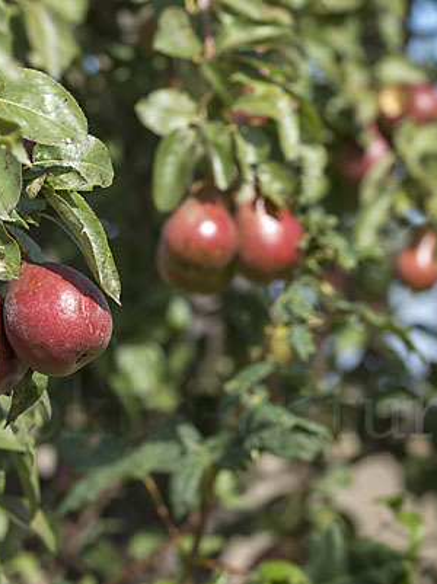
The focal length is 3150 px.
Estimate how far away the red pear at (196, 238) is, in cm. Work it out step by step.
Endpoints: (198, 182), (198, 293)
Physical size ~ 6.7 cm
Size in pixels = 293 - 182 = 111 px
Depth = focal length * physical size / size in pixels = 3150 * 6.7 / 111 = 190.1 cm
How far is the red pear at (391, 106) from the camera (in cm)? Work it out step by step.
Endpoints: (393, 84), (393, 124)
Physical size ~ 3.1 cm
Size in pixels = 124 - 84 = 40 px
Depth = focal length * physical size / size in pixels = 3150 * 3.1 / 40 = 244.1 cm
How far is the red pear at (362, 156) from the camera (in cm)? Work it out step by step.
Endpoints: (379, 130), (339, 175)
Physical size ~ 4.6 cm
Size in pixels = sqrt((379 - 339)**2 + (175 - 130)**2) = 60 px
Depth = focal length * physical size / size in pixels = 3150 * 4.6 / 60 = 241.5 cm
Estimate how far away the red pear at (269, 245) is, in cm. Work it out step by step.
Endpoints: (263, 198), (263, 283)
Physical size ~ 5.2 cm
Size in pixels = 283 - 198 = 85 px
Depth = focal length * physical size / size in pixels = 3150 * 5.2 / 85 = 192.7 cm
